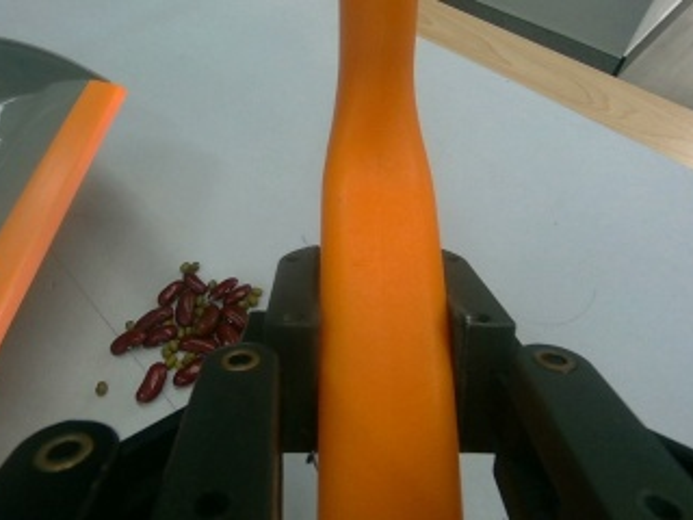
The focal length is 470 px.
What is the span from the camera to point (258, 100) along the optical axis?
307 mm

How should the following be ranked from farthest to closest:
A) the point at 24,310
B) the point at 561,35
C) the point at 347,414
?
the point at 561,35 > the point at 24,310 > the point at 347,414

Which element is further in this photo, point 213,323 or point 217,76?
point 217,76

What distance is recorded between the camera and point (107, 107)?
199 millimetres

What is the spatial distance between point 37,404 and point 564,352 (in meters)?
0.194

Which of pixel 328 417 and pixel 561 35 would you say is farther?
pixel 561 35

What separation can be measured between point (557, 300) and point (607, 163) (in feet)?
0.375

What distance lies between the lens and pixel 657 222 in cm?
26.1

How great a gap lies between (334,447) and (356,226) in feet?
0.135

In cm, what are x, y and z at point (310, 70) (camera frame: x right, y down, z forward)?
(-2.6, -13.4, 33.1)

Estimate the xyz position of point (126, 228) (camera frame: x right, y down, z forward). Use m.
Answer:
(-0.113, -0.016, 0.236)

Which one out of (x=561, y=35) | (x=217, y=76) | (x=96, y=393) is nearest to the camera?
(x=96, y=393)

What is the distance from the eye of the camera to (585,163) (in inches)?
11.32

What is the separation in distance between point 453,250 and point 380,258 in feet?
0.520

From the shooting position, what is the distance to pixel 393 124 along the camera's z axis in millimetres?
107

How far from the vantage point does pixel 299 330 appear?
77mm

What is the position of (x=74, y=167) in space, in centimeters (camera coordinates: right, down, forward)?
(-10.7, -3.6, 17.9)

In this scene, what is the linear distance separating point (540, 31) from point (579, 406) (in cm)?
184.1

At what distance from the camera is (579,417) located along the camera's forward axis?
6.0cm

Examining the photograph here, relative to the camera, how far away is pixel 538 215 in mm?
259

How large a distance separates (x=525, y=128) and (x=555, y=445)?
282 mm

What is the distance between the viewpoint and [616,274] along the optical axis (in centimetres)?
23.8

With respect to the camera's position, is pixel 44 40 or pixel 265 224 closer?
pixel 265 224
